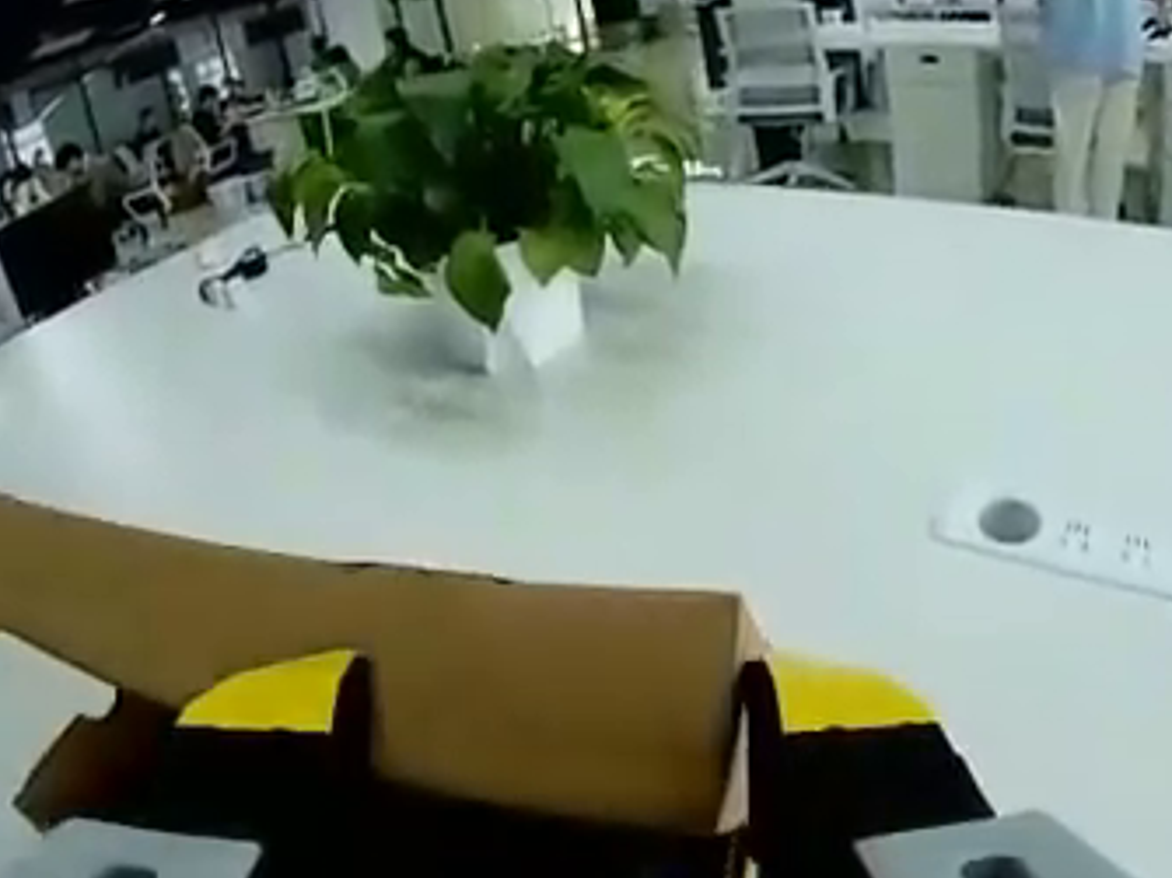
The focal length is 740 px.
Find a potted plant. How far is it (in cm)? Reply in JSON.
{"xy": [481, 197], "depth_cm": 57.0}
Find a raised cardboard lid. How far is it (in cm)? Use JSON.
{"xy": [523, 697], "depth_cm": 10.5}
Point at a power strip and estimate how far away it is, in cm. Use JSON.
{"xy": [1145, 554], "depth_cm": 31.1}
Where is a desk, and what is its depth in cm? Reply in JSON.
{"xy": [904, 386], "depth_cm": 52.6}
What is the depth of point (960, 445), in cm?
44.8
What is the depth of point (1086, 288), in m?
0.58
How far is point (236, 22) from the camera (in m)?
5.86
